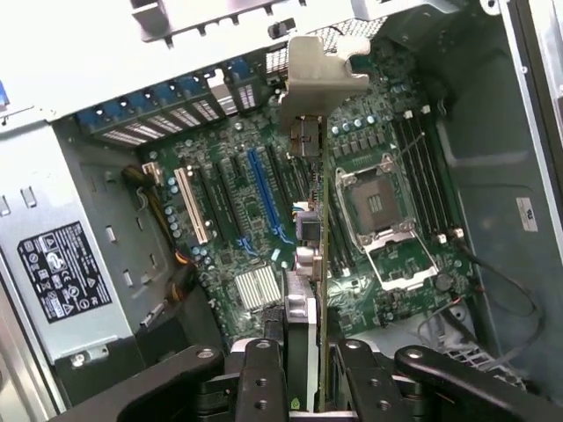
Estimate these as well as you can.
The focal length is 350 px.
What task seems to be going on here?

Installing or removing a computer expansion card

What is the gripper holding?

A circuit board card with a metal bracket

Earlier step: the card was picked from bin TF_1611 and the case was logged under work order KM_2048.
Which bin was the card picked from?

TF_1611

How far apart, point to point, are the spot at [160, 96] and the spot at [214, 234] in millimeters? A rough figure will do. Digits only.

172

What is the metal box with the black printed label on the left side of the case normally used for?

Supplying power to the computer

